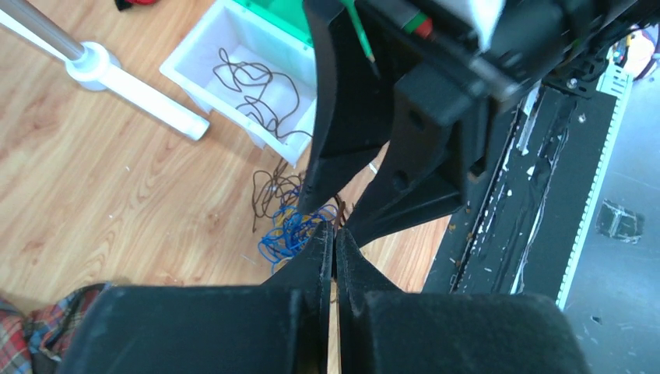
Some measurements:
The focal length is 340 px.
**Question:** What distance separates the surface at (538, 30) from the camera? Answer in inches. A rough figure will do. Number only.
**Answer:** 5

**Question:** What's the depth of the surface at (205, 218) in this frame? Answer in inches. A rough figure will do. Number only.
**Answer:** 17

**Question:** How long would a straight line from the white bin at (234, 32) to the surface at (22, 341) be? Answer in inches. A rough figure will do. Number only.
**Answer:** 17

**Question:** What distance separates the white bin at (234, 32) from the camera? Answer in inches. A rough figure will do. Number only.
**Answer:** 17

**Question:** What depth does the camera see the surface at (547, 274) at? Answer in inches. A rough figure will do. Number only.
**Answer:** 16

